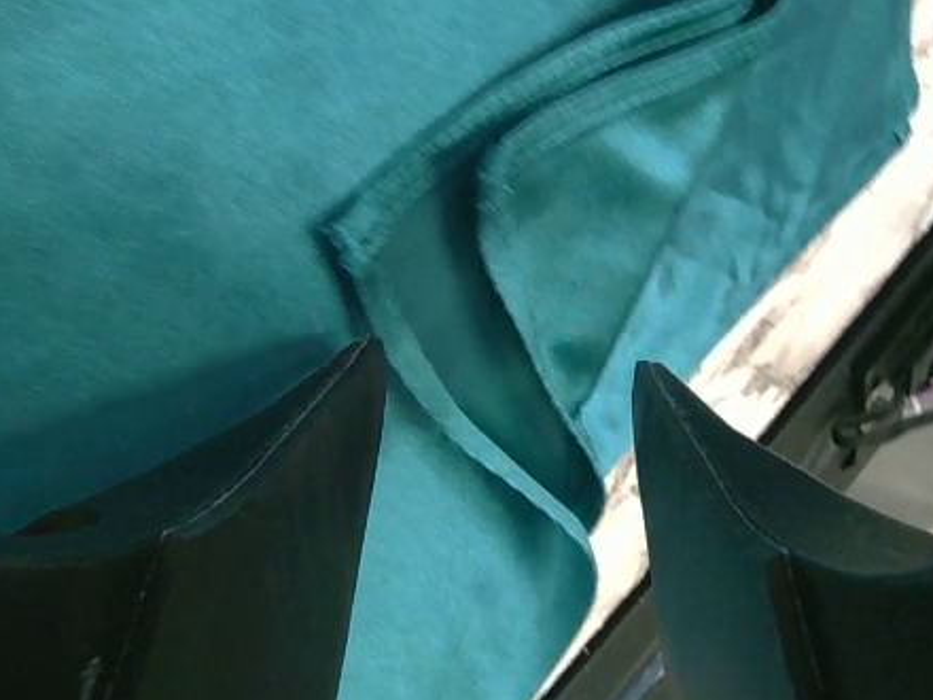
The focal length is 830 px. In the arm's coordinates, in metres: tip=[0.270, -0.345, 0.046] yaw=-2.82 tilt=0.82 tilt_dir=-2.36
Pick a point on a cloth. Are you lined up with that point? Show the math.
Cloth: pixel (490, 62)
Where the gripper would land if it went straight down: (412, 316)
Offset right in the picture ≈ 0.022 m
Offset up in the picture ≈ 0.046 m
Picture right, in the arm's axes = (cos(yaw), sin(yaw)) = (cos(-2.82), sin(-2.82)) = (-0.949, -0.316)
Picture up, in the arm's axes = (-sin(yaw), cos(yaw)) = (0.316, -0.949)
Move = offset right × picture right + offset up × picture up = 0.022 × (-0.949, -0.316) + 0.046 × (0.316, -0.949) = (-0.006, -0.051) m
Goal = tip + move = (0.270, -0.345) + (-0.006, -0.051) = (0.264, -0.396) m
Distance to move = √((-0.006)² + (-0.051)²) = 0.051 m
Lined up (within 0.02 m)? 0.051 ≥ 0.02, so no
